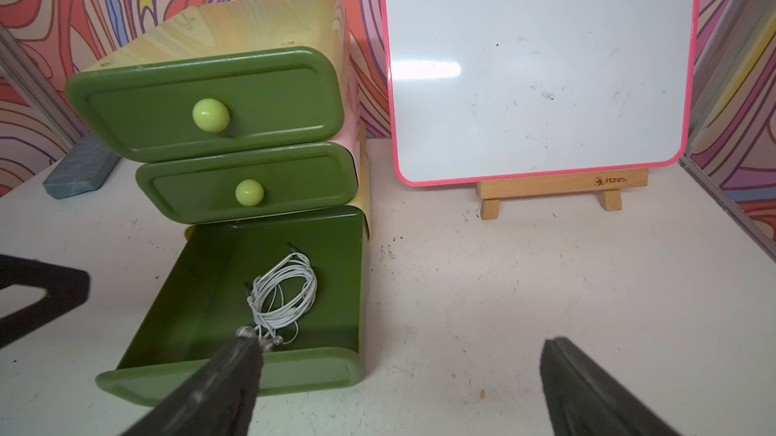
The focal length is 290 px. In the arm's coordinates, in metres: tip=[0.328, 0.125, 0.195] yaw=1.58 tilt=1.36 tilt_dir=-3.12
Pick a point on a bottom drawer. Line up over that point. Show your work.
Bottom drawer: pixel (199, 309)
Going straight down, the gripper lands: below the picture
Offset right in the picture ≈ -0.237 m
Offset up in the picture ≈ 0.128 m
Picture right, in the arm's axes = (cos(yaw), sin(yaw)) = (cos(1.58), sin(1.58)) = (-0.009, 1.000)
Picture up, in the arm's axes = (-sin(yaw), cos(yaw)) = (-1.000, -0.009)
Move = offset right × picture right + offset up × picture up = -0.237 × (-0.009, 1.000) + 0.128 × (-1.000, -0.009) = (-0.126, -0.238) m
New position = tip + move = (0.328, 0.125) + (-0.126, -0.238) = (0.202, -0.113) m
Distance to move = √((-0.126)² + (-0.238)²) = 0.269 m
Lined up to begin with (within 0.02 m)? 0.269 ≥ 0.02, so no
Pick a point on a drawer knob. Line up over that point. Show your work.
Drawer knob: pixel (211, 116)
Going straight down, the gripper lands: below the picture
Offset right in the picture ≈ -0.154 m
Offset up in the picture ≈ 0.170 m
Picture right, in the arm's axes = (cos(yaw), sin(yaw)) = (cos(1.58), sin(1.58)) = (-0.009, 1.000)
Picture up, in the arm's axes = (-sin(yaw), cos(yaw)) = (-1.000, -0.009)
Move = offset right × picture right + offset up × picture up = -0.154 × (-0.009, 1.000) + 0.170 × (-1.000, -0.009) = (-0.169, -0.156) m
New position = tip + move = (0.328, 0.125) + (-0.169, -0.156) = (0.159, -0.031) m
Distance to move = √((-0.169)² + (-0.156)²) = 0.230 m
Lined up to begin with (within 0.02 m)? 0.230 ≥ 0.02, so no
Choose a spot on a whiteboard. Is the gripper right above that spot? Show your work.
Whiteboard: pixel (541, 21)
Going straight down, the gripper lands: below the picture
Offset right in the picture ≈ 0.152 m
Offset up in the picture ≈ 0.326 m
Picture right, in the arm's axes = (cos(yaw), sin(yaw)) = (cos(1.58), sin(1.58)) = (-0.009, 1.000)
Picture up, in the arm's axes = (-sin(yaw), cos(yaw)) = (-1.000, -0.009)
Move = offset right × picture right + offset up × picture up = 0.152 × (-0.009, 1.000) + 0.326 × (-1.000, -0.009) = (-0.327, 0.149) m
New position = tip + move = (0.328, 0.125) + (-0.327, 0.149) = (0.001, 0.274) m
Distance to move = √((-0.327)² + 0.149²) = 0.359 m
Lined up (within 0.02 m)? 0.359 ≥ 0.02, so no
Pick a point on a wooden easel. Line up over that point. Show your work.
Wooden easel: pixel (608, 181)
Going straight down, the gripper lands: below the picture
Offset right in the picture ≈ 0.238 m
Offset up in the picture ≈ 0.243 m
Picture right, in the arm's axes = (cos(yaw), sin(yaw)) = (cos(1.58), sin(1.58)) = (-0.009, 1.000)
Picture up, in the arm's axes = (-sin(yaw), cos(yaw)) = (-1.000, -0.009)
Move = offset right × picture right + offset up × picture up = 0.238 × (-0.009, 1.000) + 0.243 × (-1.000, -0.009) = (-0.245, 0.236) m
New position = tip + move = (0.328, 0.125) + (-0.245, 0.236) = (0.083, 0.361) m
Distance to move = √((-0.245)² + 0.236²) = 0.340 m
Lined up to begin with (within 0.02 m)? 0.340 ≥ 0.02, so no
